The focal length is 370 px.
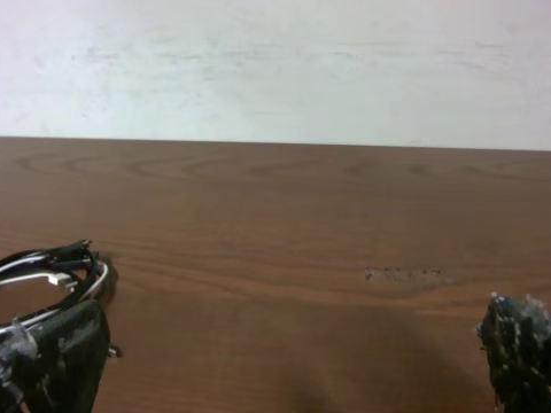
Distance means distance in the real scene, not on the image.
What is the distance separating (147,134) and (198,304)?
42.5 centimetres

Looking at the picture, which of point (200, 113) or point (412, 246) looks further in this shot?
point (200, 113)

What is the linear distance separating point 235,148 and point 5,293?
1.207 ft

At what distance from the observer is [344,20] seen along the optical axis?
0.515 metres

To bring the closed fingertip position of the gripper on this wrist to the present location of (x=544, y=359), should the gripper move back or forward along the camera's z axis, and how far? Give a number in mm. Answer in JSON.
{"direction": "back", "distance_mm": 27}

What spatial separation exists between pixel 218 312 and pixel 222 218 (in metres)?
0.145

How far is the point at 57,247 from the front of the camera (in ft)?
1.241

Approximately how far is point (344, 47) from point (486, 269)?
14.15 inches

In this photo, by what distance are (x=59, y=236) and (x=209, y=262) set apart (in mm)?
188

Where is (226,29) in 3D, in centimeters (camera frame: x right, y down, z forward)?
(-7.1, -26.2, 54.9)

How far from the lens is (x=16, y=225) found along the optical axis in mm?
455

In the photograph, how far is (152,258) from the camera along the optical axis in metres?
0.387

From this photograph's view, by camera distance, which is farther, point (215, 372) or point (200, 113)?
point (200, 113)

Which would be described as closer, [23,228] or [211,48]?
[23,228]

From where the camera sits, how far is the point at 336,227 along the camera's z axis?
1.360 feet

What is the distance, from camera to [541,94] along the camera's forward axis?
1.701 feet

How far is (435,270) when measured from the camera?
34.8cm

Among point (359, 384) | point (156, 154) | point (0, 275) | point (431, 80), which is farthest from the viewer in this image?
point (156, 154)

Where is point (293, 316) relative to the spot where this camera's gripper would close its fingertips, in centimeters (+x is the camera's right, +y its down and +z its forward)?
(1.2, 5.8, 21.8)

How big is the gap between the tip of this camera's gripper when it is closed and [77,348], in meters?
0.049

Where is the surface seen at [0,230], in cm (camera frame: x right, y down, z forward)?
(-32.4, 2.8, 44.7)

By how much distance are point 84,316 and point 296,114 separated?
1.778 ft

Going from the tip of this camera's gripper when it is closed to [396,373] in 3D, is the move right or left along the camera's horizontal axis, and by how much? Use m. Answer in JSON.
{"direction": "right", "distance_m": 0.083}

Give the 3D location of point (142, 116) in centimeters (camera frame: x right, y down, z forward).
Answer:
(-22.7, -15.5, 64.5)

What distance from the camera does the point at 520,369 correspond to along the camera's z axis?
74 mm

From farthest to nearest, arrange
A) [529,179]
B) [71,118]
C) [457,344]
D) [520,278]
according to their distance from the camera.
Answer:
1. [71,118]
2. [529,179]
3. [520,278]
4. [457,344]

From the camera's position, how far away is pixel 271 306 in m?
0.323
